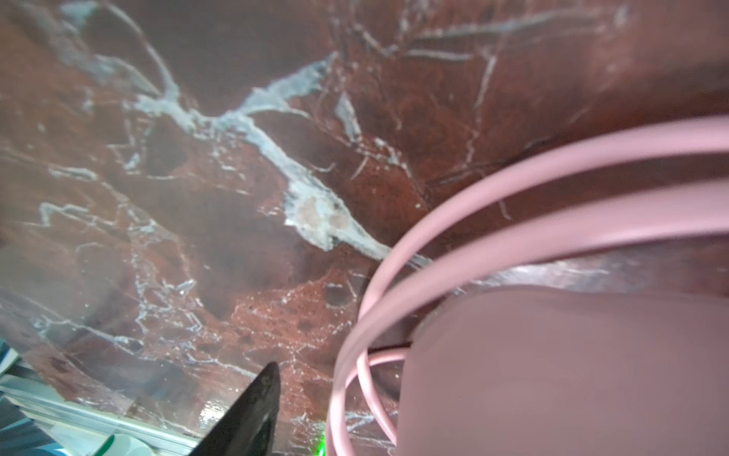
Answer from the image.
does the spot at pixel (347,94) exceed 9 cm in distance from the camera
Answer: no
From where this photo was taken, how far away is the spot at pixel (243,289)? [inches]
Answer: 4.3 in
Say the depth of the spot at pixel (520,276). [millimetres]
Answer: 82 mm
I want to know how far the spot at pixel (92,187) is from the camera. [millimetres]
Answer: 93 mm
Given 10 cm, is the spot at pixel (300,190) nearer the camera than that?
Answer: yes
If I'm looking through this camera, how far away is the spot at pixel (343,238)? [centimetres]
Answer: 8.6 cm
